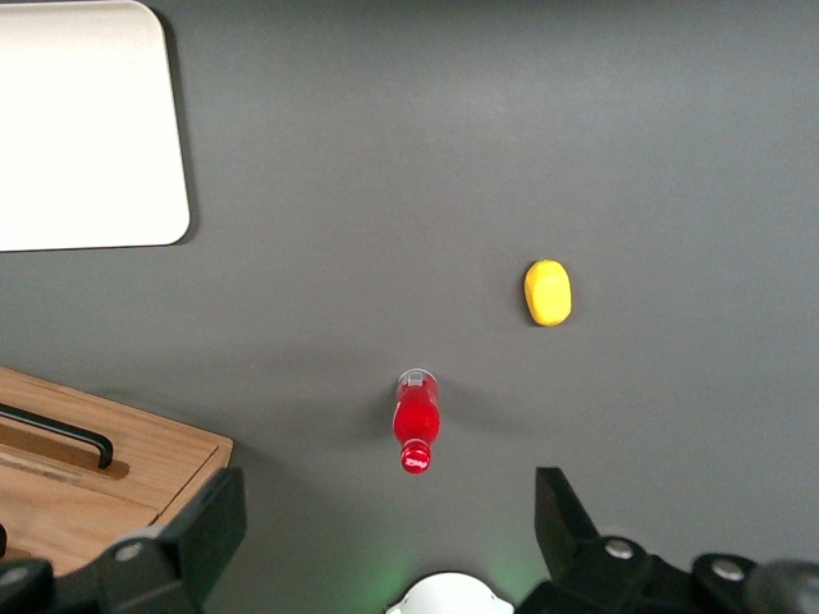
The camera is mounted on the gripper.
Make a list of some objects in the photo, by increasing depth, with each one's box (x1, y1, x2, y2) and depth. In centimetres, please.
- wooden drawer cabinet: [0, 367, 233, 574]; 46.6 cm
- red bottle: [393, 368, 440, 475]; 50.4 cm
- yellow oval object: [525, 260, 572, 326]; 57.7 cm
- white tray: [0, 1, 189, 251]; 58.0 cm

